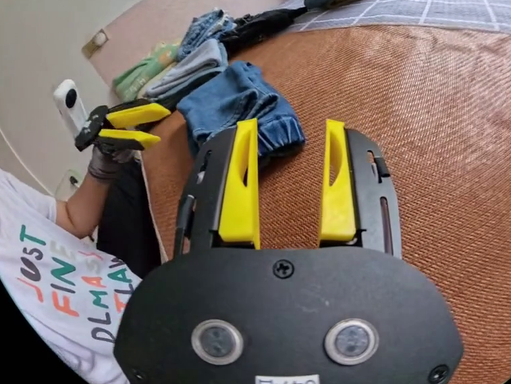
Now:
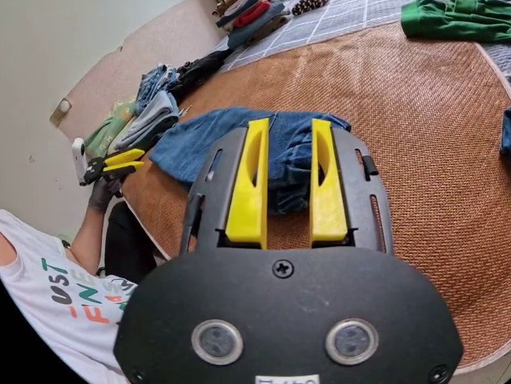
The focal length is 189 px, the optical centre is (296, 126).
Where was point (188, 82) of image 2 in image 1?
[246, 35]
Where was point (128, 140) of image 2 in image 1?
[161, 89]
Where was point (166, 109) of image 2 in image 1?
[213, 62]
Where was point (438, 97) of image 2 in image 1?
out of view
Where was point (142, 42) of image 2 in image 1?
out of view
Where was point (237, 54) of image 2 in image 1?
[314, 15]
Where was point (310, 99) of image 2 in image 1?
[451, 110]
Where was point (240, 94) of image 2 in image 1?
[322, 65]
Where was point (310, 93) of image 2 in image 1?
[450, 101]
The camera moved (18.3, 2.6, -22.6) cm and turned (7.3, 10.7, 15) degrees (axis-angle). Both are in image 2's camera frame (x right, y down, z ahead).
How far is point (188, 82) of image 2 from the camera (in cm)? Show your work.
Same point in image 1: (246, 35)
Lens distortion: too large to triangulate
Depth by eye ≈ 126.5 cm
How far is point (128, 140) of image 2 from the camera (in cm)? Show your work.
Same point in image 1: (161, 89)
Lens distortion: too large to triangulate
Depth by eye ≈ 94.2 cm
